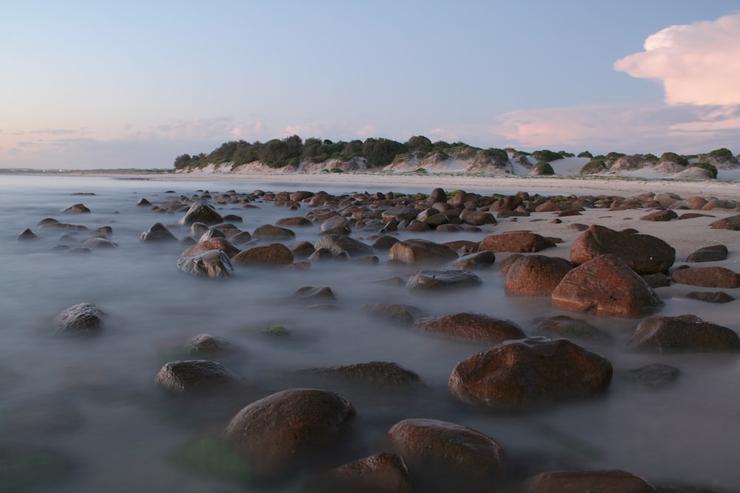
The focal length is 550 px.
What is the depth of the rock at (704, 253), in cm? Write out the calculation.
Endpoints: (687, 257), (728, 253)
Physical size ≈ 36.2 cm
Apparent size = √((728 - 687)² + (257 - 253)²) = 41 px
Depth = focal length · physical size / apparent size = 550 · 36.2 / 41 = 485.6 cm
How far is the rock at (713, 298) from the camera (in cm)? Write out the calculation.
Endpoints: (685, 297), (733, 297)
Physical size ≈ 30.4 cm
Apparent size = 733 - 685 = 48 px
Depth = focal length · physical size / apparent size = 550 · 30.4 / 48 = 348.3 cm
